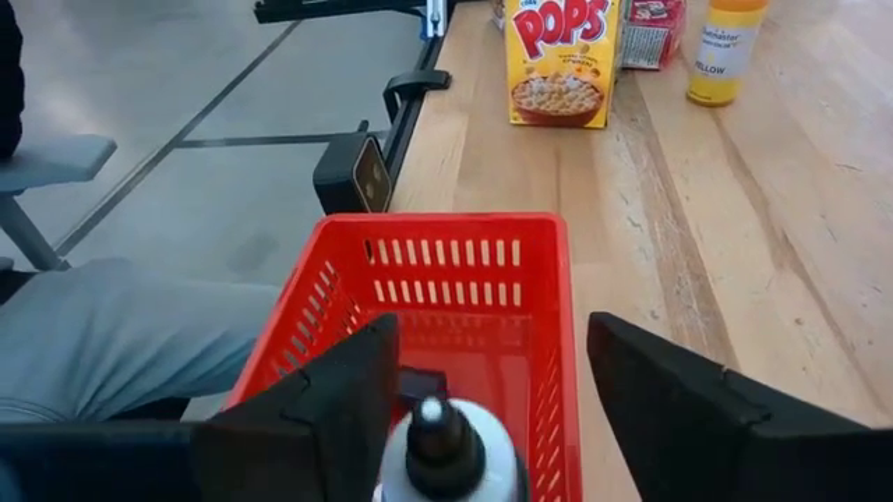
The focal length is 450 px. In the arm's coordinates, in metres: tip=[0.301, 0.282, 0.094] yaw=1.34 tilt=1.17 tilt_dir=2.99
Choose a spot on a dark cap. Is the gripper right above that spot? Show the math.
Dark cap: pixel (447, 453)
Going straight down, the gripper lands at: (522, 464)
Error right in the picture ≈ -0.009 m
Error up in the picture ≈ -0.033 m (measured in the arm's xy plane; from this camera angle, the point appears above the landing spot)
Picture right, in the arm's axes = (cos(yaw), sin(yaw)) = (cos(1.34), sin(1.34)) = (0.229, 0.973)
Picture up, in the arm's axes = (-sin(yaw), cos(yaw)) = (-0.973, 0.229)
Move = error right × picture right + error up × picture up = -0.009 × (0.229, 0.973) + (-0.033) × (-0.973, 0.229) = (0.030, -0.016) m
Target = tip + move = (0.301, 0.282) + (0.030, -0.016) = (0.331, 0.266) m
Length of the move = √(0.030² + (-0.016)²) = 0.034 m
Lined up (within 0.02 m)? 0.034 ≥ 0.02, so no
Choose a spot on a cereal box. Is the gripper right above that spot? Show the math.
Cereal box: pixel (561, 56)
Going straight down, the gripper lands at: (522, 464)
Error right in the picture ≈ 0.058 m
Error up in the picture ≈ 0.247 m
Picture right, in the arm's axes = (cos(yaw), sin(yaw)) = (cos(1.34), sin(1.34)) = (0.229, 0.973)
Picture up, in the arm's axes = (-sin(yaw), cos(yaw)) = (-0.973, 0.229)
Move = error right × picture right + error up × picture up = 0.058 × (0.229, 0.973) + 0.247 × (-0.973, 0.229) = (-0.227, 0.113) m
Target = tip + move = (0.301, 0.282) + (-0.227, 0.113) = (0.074, 0.395) m
Length of the move = √((-0.227)² + 0.113²) = 0.254 m
Lined up (within 0.02 m)? 0.254 ≥ 0.02, so no
